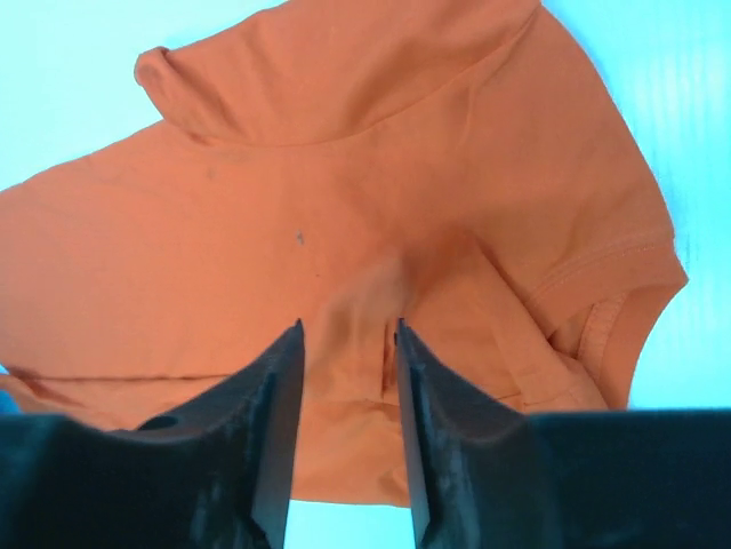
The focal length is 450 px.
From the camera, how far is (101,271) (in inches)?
14.43

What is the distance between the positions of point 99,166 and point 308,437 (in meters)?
0.252

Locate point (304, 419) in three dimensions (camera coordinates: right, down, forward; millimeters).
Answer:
(-46, 102, 323)

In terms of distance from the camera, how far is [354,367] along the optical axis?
0.267 meters

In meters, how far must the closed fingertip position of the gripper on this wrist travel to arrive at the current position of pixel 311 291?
0.141

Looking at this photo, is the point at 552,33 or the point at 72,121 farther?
the point at 72,121

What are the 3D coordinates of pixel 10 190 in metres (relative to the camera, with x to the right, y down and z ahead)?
(-0.307, -0.074, 0.380)

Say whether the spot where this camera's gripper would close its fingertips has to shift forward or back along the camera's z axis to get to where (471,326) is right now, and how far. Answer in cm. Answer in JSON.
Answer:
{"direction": "forward", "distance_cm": 10.0}

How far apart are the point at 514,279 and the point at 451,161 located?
6.8 cm

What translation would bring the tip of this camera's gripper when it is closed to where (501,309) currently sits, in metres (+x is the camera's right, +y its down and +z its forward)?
(0.074, -0.003, 0.078)

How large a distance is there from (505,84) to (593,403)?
160 mm

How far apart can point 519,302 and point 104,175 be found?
0.995 feet

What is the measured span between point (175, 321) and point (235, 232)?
0.105 metres

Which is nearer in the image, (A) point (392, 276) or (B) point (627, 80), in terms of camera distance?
(B) point (627, 80)

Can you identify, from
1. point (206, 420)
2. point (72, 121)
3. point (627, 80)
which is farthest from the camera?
point (72, 121)

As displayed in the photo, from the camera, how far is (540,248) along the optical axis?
8.69 inches

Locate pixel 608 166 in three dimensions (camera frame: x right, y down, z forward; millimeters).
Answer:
(107, -49, 199)

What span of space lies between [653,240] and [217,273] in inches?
10.29

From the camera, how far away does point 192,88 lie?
24.7 cm

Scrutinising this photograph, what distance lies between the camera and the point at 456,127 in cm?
21.9

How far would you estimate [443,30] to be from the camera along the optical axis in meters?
0.198

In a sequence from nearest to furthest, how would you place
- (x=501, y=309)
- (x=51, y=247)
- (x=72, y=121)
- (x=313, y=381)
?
(x=501, y=309) → (x=313, y=381) → (x=72, y=121) → (x=51, y=247)

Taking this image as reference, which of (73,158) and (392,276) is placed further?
(73,158)

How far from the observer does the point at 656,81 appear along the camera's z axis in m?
0.185

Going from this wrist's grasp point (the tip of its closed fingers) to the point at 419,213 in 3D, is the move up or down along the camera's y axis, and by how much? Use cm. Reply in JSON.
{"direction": "up", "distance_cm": 5.4}

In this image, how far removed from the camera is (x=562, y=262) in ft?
0.714

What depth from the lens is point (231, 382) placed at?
9.7 cm
